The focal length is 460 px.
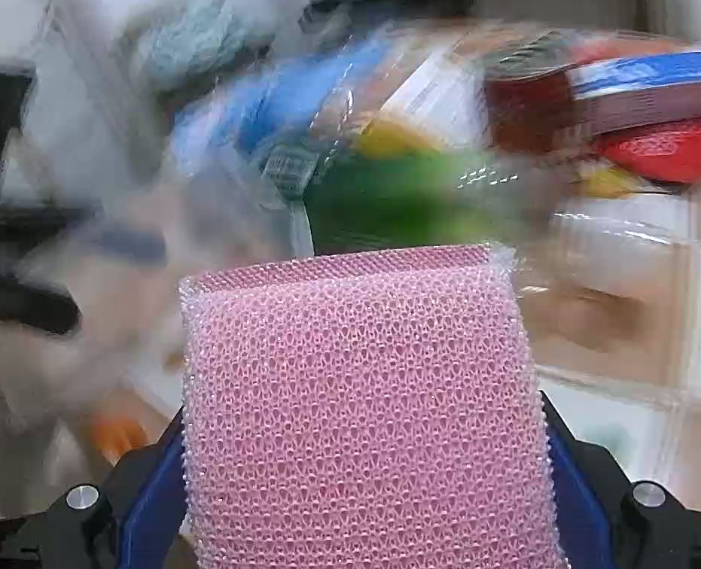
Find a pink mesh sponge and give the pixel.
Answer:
[368,465]

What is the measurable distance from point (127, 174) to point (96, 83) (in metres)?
0.448

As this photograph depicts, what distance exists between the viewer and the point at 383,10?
132.8 centimetres

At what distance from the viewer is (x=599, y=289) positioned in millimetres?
235

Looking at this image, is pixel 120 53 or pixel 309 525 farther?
pixel 120 53

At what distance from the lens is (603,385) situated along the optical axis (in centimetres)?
19.4

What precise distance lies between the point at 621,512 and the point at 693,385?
0.160m

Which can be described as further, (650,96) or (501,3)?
(501,3)

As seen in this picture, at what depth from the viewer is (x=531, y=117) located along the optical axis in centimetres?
27.7

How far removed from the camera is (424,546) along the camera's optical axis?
67 mm

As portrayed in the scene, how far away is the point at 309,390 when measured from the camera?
0.259 feet

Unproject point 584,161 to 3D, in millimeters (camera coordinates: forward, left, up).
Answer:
(316, -181, 95)

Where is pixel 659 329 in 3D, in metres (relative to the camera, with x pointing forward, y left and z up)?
(0.201, -0.161, -0.023)

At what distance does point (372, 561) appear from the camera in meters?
0.066

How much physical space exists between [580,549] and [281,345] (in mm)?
66

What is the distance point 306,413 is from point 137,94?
2.014 m

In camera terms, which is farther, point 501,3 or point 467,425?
point 501,3

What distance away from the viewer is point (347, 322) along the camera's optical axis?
8.4cm
